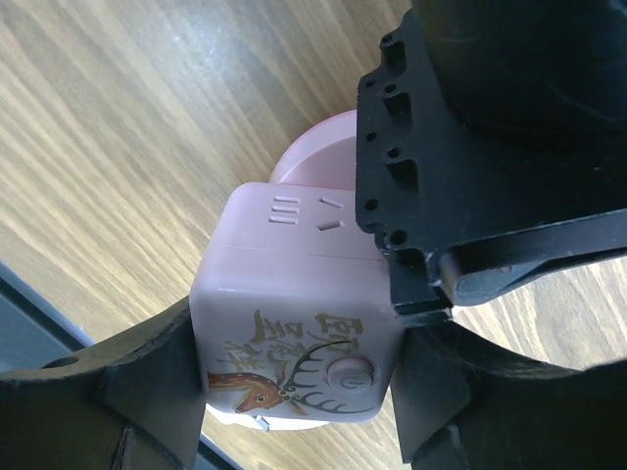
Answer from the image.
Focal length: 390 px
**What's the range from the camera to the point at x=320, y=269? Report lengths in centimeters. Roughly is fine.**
10 cm

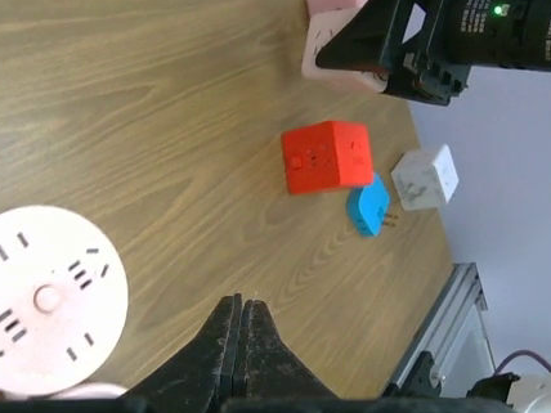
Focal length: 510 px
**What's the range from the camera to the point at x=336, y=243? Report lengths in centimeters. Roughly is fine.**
54 cm

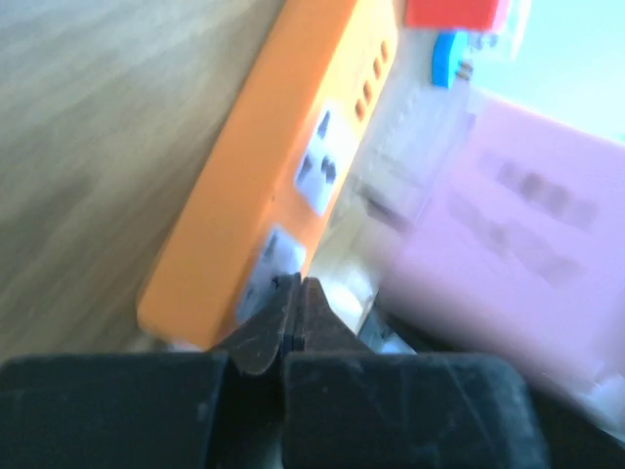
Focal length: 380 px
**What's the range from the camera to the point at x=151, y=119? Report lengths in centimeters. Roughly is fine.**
11 cm

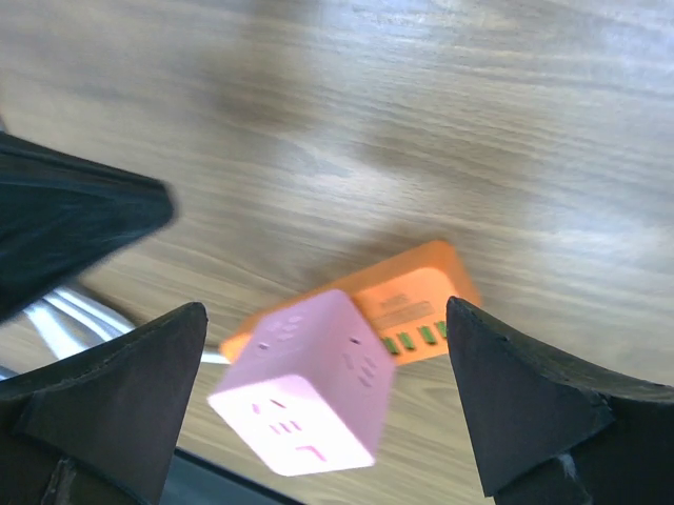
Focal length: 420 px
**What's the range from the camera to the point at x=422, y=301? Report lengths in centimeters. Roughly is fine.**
20 cm

